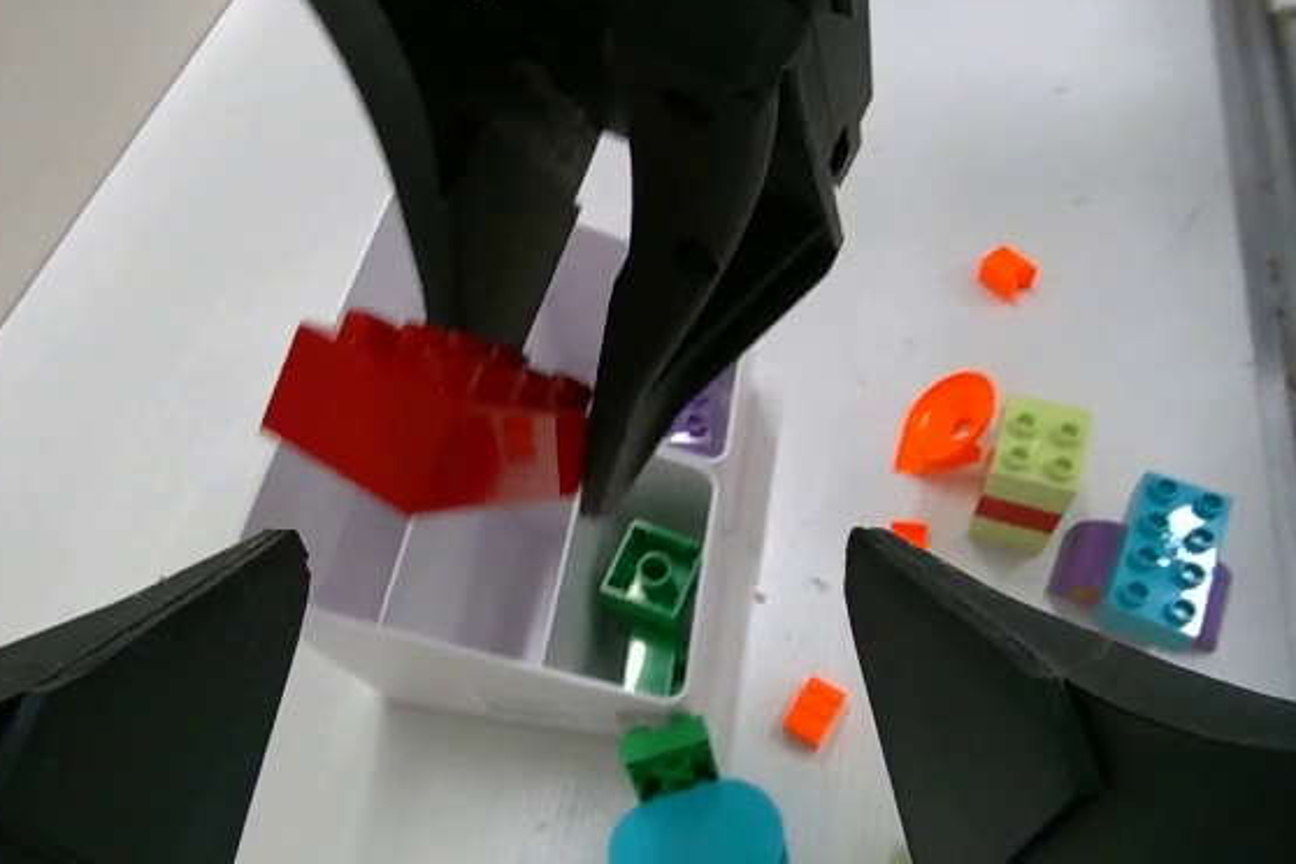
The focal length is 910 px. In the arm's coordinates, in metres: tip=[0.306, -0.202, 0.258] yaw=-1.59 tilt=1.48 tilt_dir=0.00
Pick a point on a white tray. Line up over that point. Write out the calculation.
White tray: pixel (435, 658)
Where the gripper would land: (694, 816)
Gap right in the image ≈ -0.083 m
Gap up in the image ≈ 0.045 m
Image right, in the arm's axes = (cos(yaw), sin(yaw)) = (cos(-1.59), sin(-1.59)) = (-0.019, -1.000)
Image up, in the arm's axes = (-sin(yaw), cos(yaw)) = (1.000, -0.019)
Move = gap right × image right + gap up × image up = -0.083 × (-0.019, -1.000) + 0.045 × (1.000, -0.019) = (0.047, 0.082) m
Target = tip + move = (0.306, -0.202) + (0.047, 0.082) = (0.353, -0.120) m
Distance to move = √(0.047² + 0.082²) = 0.095 m
Already lined up (within 0.02 m)? 0.095 ≥ 0.02, so no
